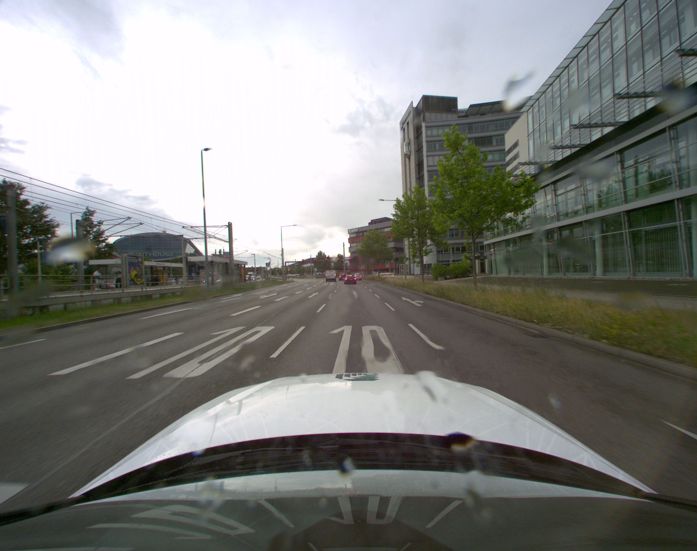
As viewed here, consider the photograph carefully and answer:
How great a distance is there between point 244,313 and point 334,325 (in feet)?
16.1

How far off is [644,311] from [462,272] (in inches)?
1180

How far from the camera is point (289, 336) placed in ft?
22.1

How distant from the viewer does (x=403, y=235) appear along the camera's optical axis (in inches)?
974

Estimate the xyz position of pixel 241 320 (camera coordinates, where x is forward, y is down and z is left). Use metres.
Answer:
(9.22, 1.63, 3.98)

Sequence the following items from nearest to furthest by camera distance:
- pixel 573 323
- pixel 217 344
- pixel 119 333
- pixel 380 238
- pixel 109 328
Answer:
pixel 217 344 → pixel 573 323 → pixel 119 333 → pixel 109 328 → pixel 380 238

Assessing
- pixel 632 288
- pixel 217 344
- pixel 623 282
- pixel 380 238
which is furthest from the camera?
pixel 380 238

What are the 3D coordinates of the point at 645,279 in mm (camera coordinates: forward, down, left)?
(14328, 281, -16070)

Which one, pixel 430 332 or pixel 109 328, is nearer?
pixel 430 332

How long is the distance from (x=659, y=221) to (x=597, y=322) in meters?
16.4

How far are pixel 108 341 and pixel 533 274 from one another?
99.2 ft

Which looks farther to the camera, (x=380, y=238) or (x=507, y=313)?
(x=380, y=238)

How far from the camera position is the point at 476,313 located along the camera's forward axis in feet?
33.2

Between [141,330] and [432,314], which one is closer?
[141,330]

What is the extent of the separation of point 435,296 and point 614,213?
474 inches

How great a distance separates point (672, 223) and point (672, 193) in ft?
4.94

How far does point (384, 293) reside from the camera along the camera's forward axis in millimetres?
21148

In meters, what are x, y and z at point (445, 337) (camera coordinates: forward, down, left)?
(6.43, 1.54, -2.27)

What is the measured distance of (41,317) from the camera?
9491 mm

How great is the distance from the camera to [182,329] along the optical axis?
25.3ft

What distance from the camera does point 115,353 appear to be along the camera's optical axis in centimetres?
547

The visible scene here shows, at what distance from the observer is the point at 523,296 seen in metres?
9.95

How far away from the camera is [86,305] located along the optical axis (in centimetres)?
1179
